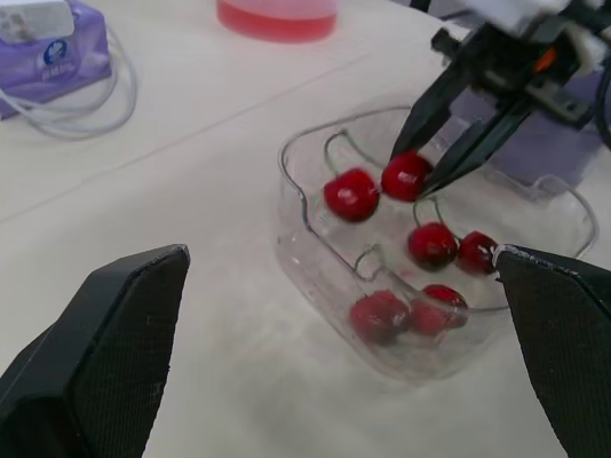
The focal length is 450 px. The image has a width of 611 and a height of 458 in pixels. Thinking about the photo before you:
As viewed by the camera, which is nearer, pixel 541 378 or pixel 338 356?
pixel 541 378

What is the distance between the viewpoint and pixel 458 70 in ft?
0.861

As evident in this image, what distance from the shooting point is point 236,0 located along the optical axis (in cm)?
53.1

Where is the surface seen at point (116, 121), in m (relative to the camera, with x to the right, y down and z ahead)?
(-0.159, -0.090, 0.375)

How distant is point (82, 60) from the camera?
388 millimetres

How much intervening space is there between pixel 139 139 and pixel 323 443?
0.900 ft

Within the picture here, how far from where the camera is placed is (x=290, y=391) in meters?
0.222

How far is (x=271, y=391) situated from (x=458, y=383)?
100 mm

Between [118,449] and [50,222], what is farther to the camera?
[50,222]

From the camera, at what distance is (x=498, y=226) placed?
33.6 centimetres

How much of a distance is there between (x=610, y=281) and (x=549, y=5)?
5.92 inches

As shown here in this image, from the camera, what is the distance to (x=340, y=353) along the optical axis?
9.61 inches

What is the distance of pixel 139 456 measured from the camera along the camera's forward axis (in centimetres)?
7.3

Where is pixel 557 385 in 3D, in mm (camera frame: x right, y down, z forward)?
(44, 27, 78)

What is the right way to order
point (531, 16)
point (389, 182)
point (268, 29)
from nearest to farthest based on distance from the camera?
point (531, 16) < point (389, 182) < point (268, 29)

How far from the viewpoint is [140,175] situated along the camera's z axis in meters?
0.329

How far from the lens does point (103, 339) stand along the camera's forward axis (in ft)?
0.204

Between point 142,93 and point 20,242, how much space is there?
0.676 ft

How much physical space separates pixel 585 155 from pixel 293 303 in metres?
0.266

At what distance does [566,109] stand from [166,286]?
0.227 m

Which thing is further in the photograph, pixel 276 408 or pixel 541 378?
pixel 276 408

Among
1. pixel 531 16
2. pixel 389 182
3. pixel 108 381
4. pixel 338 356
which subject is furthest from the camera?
pixel 389 182

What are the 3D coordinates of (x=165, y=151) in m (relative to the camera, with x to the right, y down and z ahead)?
(-0.111, -0.061, 0.356)
